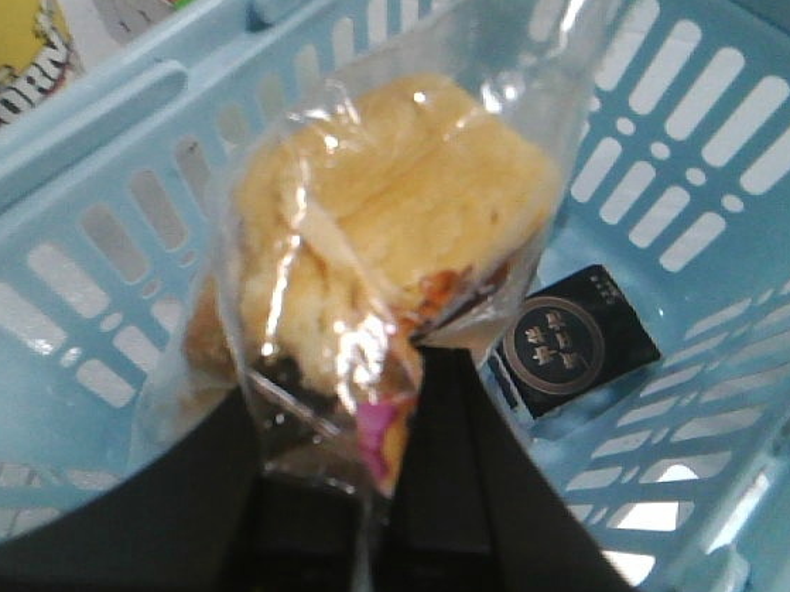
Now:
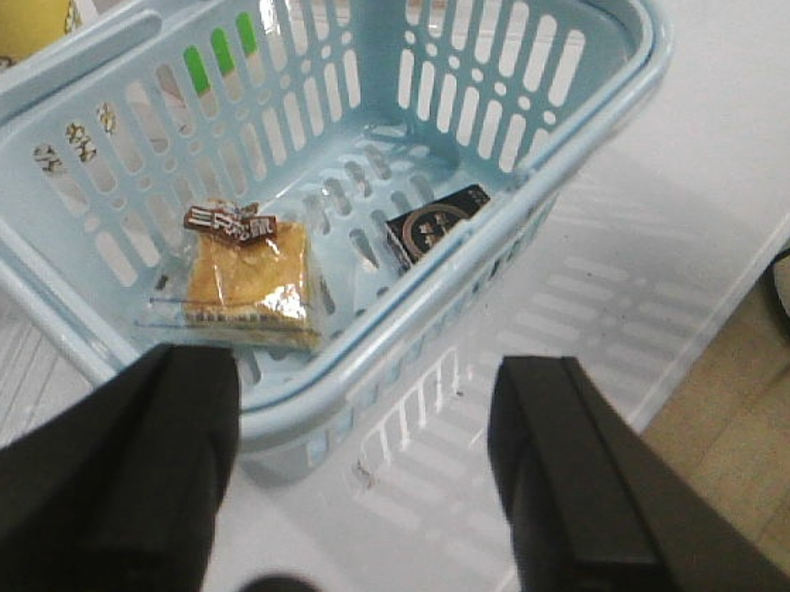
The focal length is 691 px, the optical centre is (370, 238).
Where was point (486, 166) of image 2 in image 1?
[609, 232]
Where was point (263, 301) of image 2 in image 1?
hidden
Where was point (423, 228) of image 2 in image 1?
[530, 334]
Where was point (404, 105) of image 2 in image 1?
hidden
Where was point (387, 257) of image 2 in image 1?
hidden
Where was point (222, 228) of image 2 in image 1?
hidden
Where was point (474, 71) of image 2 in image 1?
[621, 120]
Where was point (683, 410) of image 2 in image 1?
hidden
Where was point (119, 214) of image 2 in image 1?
[115, 332]
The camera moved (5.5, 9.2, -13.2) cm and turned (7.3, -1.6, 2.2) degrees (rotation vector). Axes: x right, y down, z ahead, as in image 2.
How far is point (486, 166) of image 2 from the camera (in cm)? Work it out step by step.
In image 1: (609, 232)
Lens distortion: small
Corrected for the turn = (609, 232) rotated by (-7.3, 1.6, -2.2) degrees = (634, 311)
Shift in x = 634 - 486 = 148 px
Pixels from centre = 634 - 370 = 264 px
Depth = (focal length * move right - pixels from centre * move ahead) / shift = (691 * 5.5 - 264 * (-13.2)) / 148 = (3800.5 - (-3484.8)) / 148 = 7285.3 / 148 = 49.2 cm
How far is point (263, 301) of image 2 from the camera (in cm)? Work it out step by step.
In image 1: hidden, so can't triangulate
Depth by eye ~ 41.2 cm
